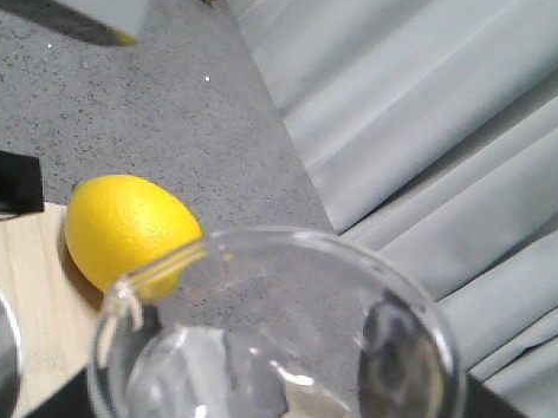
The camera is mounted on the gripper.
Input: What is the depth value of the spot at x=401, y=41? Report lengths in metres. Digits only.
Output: 0.712
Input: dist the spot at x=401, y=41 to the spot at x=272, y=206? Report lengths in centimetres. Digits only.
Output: 27.9
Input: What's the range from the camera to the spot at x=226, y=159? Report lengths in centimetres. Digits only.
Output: 58.6
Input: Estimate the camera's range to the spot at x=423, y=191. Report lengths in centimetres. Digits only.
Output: 62.7
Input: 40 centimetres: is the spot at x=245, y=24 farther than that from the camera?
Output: yes
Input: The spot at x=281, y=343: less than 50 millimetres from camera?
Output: no
